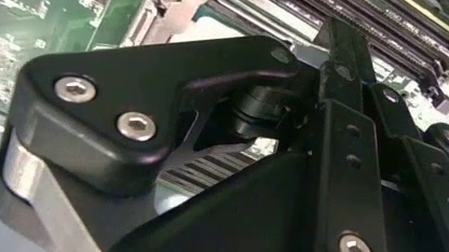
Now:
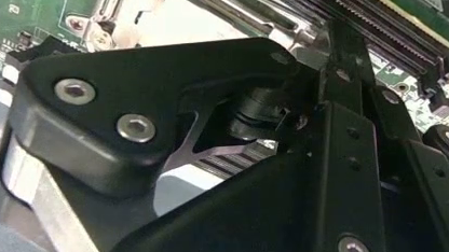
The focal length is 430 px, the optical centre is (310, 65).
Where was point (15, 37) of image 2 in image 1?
hidden
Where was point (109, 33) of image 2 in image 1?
hidden
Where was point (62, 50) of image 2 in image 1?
hidden
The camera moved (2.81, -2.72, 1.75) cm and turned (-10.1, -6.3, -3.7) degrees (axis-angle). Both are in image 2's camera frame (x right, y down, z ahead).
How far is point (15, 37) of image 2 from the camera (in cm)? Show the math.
Same point in image 1: hidden, so can't triangulate
Depth by eye ≈ 19.2 cm
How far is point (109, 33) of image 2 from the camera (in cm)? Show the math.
Same point in image 1: hidden, so can't triangulate
Depth by eye ≈ 17.4 cm
